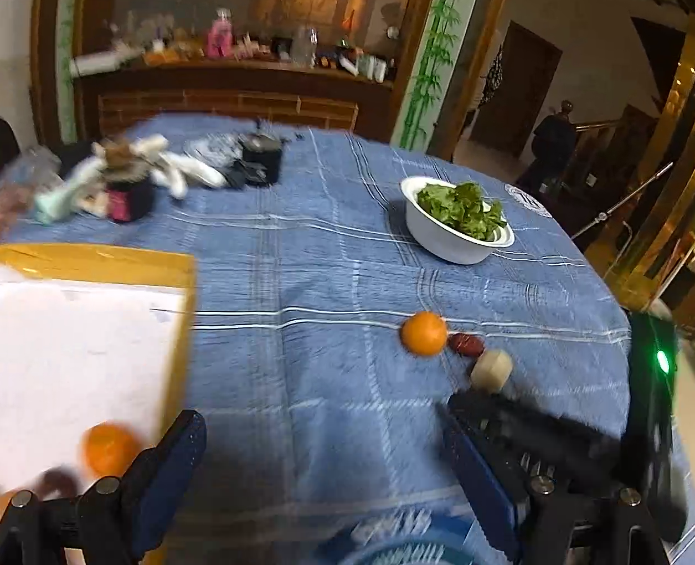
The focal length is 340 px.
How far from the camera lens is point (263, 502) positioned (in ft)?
0.511

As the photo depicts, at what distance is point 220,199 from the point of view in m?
0.365

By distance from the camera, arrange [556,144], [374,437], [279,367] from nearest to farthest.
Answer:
[374,437] < [279,367] < [556,144]

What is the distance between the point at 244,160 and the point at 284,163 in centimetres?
8.7

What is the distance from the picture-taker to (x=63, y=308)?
20.6 centimetres

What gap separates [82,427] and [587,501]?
0.247 metres

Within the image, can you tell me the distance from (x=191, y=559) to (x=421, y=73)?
1.450 metres

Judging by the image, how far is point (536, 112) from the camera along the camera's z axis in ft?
12.583

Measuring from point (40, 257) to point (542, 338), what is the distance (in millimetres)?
501

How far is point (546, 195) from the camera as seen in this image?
283.7cm

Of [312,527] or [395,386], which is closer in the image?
[312,527]

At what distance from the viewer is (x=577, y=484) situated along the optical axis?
106 mm

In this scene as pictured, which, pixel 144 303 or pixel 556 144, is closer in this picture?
pixel 144 303

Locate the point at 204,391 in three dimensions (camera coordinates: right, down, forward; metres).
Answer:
(-0.093, 0.070, 0.199)

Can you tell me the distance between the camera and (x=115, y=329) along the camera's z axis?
8.27 inches

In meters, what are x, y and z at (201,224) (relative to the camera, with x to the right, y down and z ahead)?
(-0.150, -0.063, 0.328)

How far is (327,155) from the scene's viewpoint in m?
0.521

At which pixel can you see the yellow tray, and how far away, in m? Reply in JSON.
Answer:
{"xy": [78, 258], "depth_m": 0.213}
